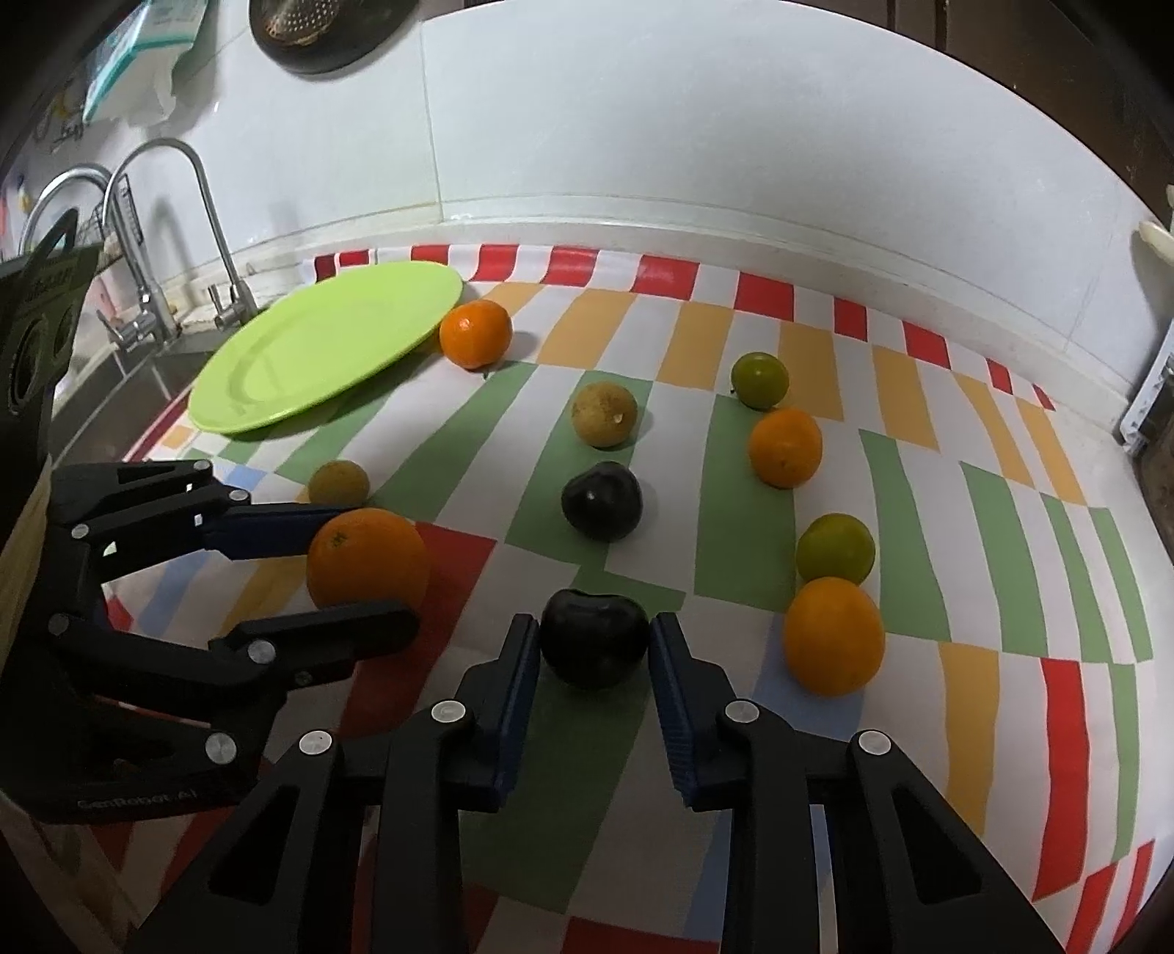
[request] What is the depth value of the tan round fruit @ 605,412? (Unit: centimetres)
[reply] 17.8
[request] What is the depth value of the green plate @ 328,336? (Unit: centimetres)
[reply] 27.2
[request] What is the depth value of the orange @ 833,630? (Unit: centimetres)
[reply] 11.1
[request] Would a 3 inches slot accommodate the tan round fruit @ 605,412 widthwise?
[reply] yes
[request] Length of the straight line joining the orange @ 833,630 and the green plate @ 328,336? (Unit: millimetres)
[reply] 344
